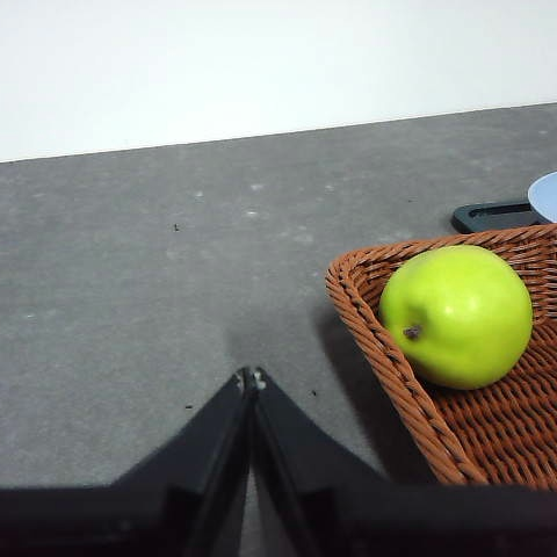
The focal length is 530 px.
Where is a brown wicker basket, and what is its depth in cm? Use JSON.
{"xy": [416, 384], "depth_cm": 21.7}
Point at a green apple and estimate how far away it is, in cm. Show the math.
Pixel: (458, 315)
Edges: (414, 257), (507, 373)
Apparent size = √((507 − 414)² + (373 − 257)²) = 149 px
True size ≈ 7.2 cm
Distance = focal length × true size / apparent size = 530 × 7.2 / 149 = 25.6 cm
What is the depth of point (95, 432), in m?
0.295
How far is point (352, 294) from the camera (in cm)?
27.7
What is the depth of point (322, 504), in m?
0.060
